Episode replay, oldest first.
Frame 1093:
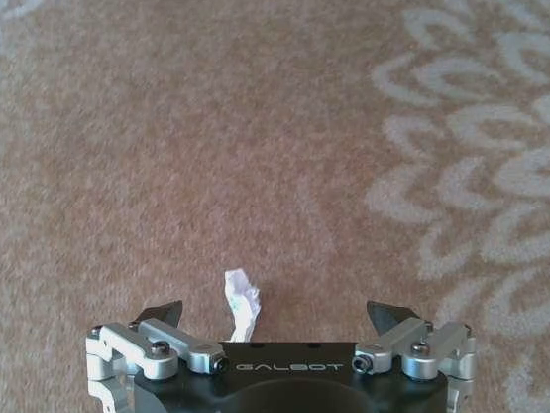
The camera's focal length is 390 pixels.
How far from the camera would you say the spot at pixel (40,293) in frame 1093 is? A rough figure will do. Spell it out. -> Two hundred thirty-nine millimetres
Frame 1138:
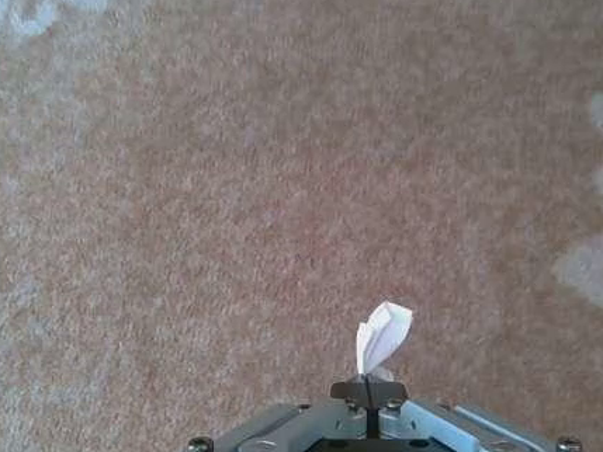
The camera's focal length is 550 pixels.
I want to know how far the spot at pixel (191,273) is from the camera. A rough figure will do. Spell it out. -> Two hundred eighty millimetres
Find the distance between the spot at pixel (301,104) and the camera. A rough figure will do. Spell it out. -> Three hundred fourteen millimetres
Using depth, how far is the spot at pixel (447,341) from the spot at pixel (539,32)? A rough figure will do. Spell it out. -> One hundred eighty-three millimetres
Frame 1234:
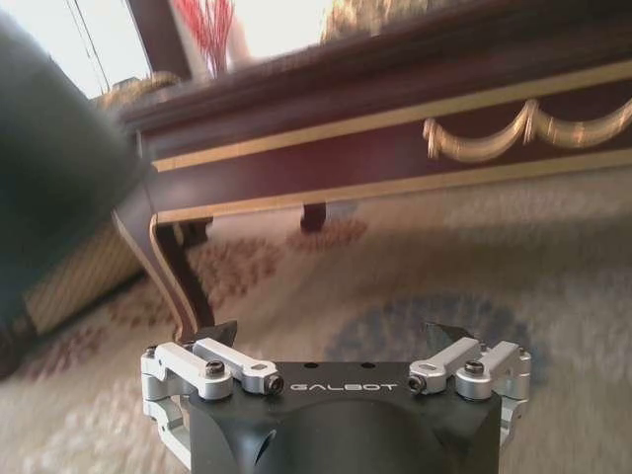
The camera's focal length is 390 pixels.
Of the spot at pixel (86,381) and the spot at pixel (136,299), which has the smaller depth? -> The spot at pixel (86,381)
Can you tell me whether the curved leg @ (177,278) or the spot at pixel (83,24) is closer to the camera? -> The curved leg @ (177,278)
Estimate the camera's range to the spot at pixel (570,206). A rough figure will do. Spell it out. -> One thousand eighty-nine millimetres
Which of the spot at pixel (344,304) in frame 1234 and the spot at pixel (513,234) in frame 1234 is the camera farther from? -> The spot at pixel (513,234) in frame 1234
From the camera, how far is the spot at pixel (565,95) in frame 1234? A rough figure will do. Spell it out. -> Four hundred ten millimetres
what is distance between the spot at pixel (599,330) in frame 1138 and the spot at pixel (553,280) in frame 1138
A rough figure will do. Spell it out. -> Twenty-nine millimetres
